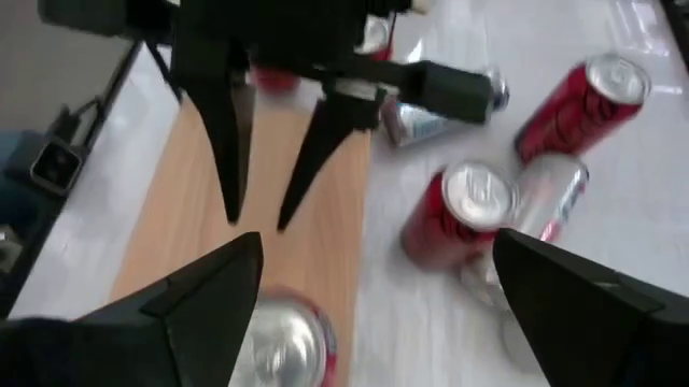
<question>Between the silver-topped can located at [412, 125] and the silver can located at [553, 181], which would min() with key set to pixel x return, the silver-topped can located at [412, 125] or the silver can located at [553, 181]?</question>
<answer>the silver-topped can</answer>
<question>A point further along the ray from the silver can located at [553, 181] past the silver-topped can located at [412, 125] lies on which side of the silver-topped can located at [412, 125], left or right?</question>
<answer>left</answer>
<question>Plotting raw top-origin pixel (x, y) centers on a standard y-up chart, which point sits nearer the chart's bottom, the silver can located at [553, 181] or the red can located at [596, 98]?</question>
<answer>the red can</answer>
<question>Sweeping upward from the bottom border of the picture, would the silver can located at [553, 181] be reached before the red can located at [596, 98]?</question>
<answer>yes</answer>
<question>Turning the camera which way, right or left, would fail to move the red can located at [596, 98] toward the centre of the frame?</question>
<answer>left</answer>
